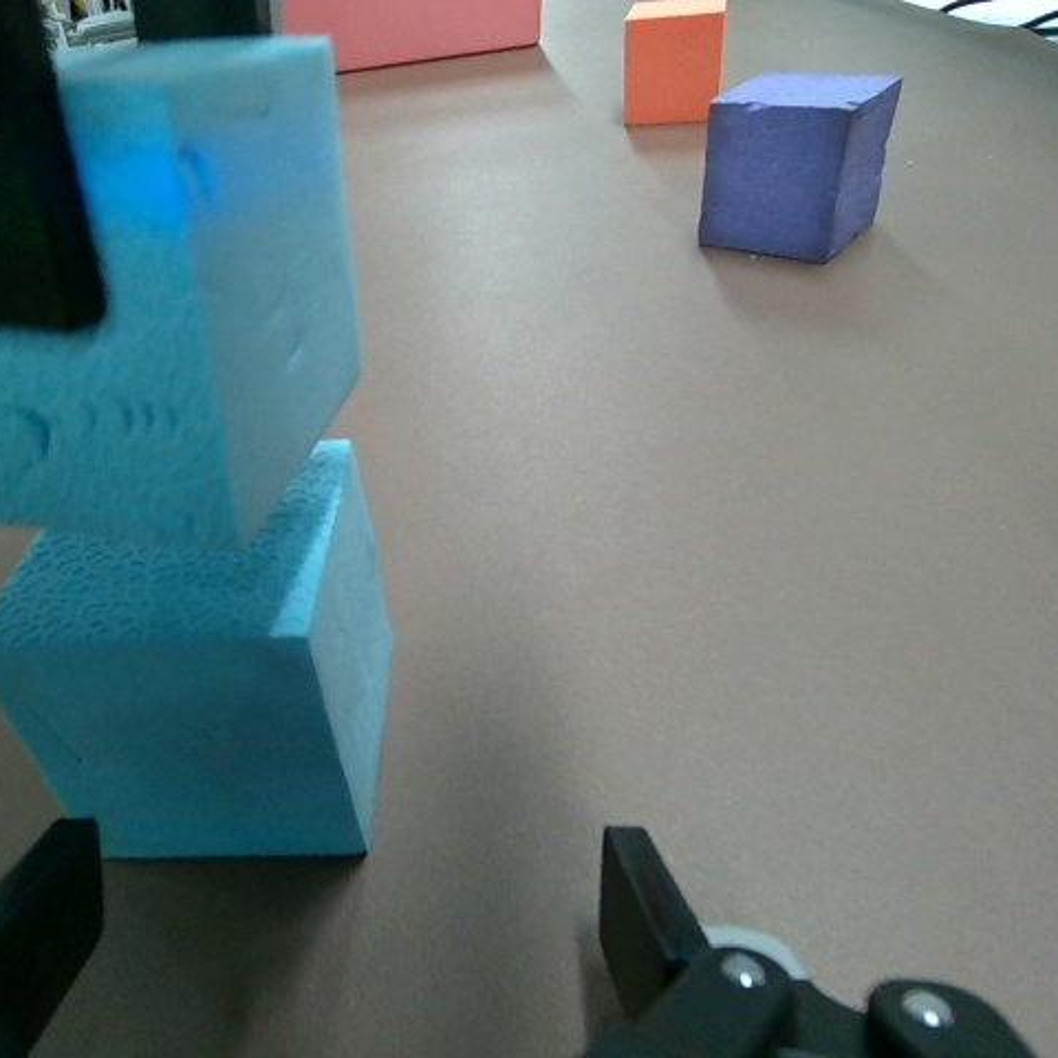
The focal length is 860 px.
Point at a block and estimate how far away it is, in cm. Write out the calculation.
Pixel: (794, 164)
Endpoints: (791, 257), (807, 73)
Size in pixels = sqrt((807 - 791)**2 + (257 - 73)**2) = 185 px
Actual size ~ 7.9 cm
Depth = focal length * actual size / size in pixels = 860 * 7.9 / 185 = 36.7 cm
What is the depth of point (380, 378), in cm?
33.6
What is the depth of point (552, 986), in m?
0.15
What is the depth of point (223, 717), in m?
0.15
